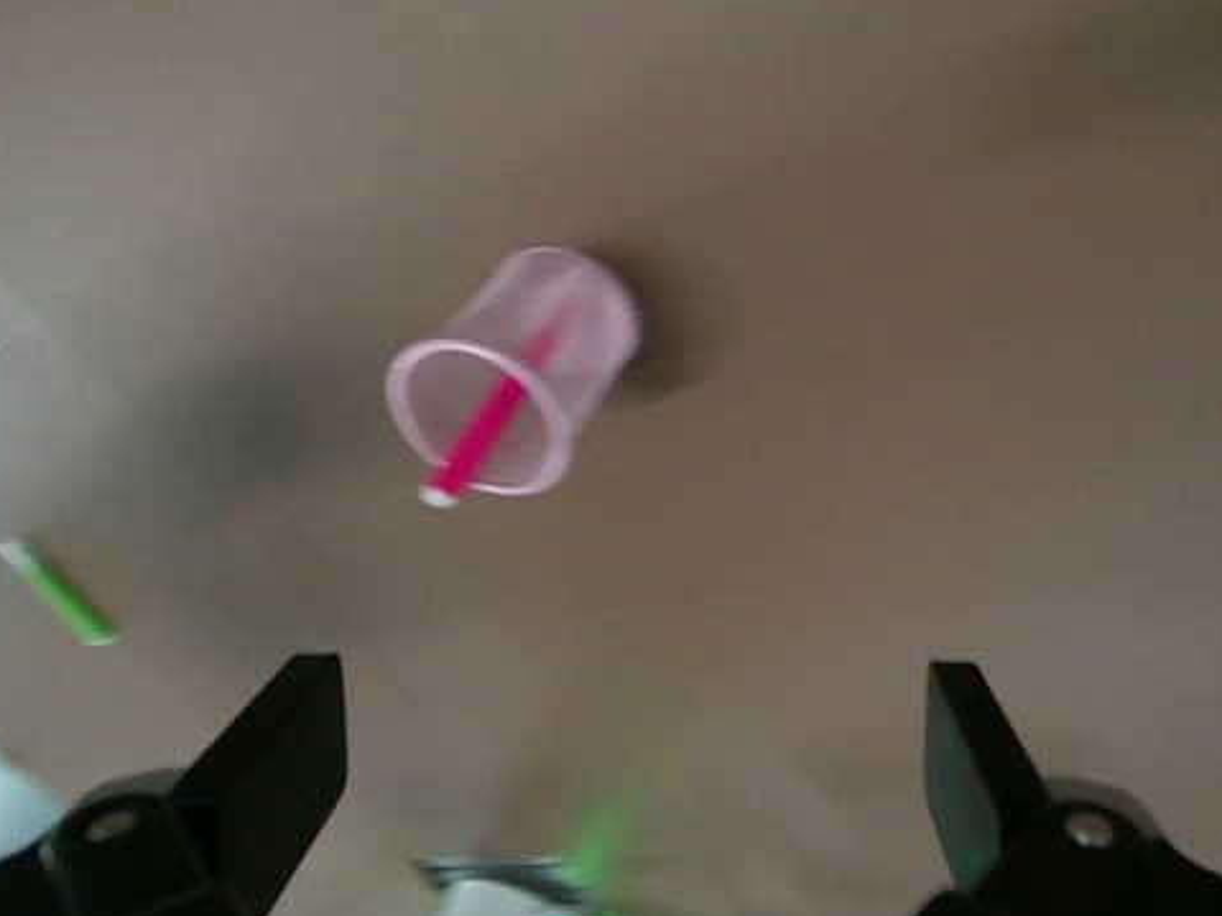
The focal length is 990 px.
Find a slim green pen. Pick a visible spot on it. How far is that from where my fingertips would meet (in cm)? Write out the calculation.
Where the fingertips would meet: pixel (645, 682), depth ~ 16.4 cm
Slim green pen: pixel (59, 590), depth ~ 92.9 cm
Ahead = object depth - fingertip depth = 92.9 - 16.4 = 76.5 cm
Right of the fingertips ~ -60.7 cm
Down from the fingertips ~ 19.5 cm
Total distance = sqrt(ahead**2 + right**2 + down**2) = sqrt(76.5**2 + (-60.7)**2 + 19.5**2) = 99.6 cm
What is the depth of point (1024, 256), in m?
0.434
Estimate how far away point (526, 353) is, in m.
0.443
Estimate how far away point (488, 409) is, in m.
0.460
